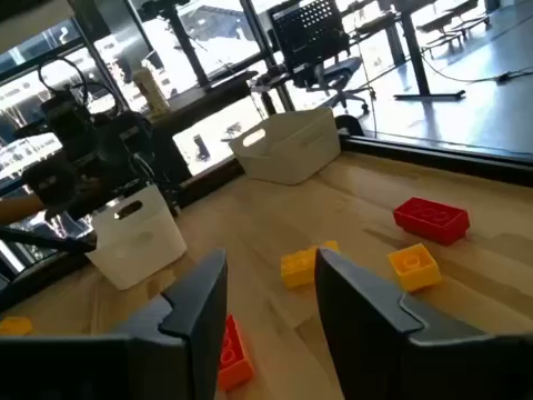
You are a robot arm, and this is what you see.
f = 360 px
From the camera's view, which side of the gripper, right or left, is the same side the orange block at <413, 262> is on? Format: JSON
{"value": "right"}

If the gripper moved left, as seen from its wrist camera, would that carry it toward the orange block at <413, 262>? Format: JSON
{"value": "no"}

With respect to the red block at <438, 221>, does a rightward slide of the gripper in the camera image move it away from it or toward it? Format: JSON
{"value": "toward it"}

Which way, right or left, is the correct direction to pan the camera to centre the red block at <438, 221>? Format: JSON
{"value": "right"}

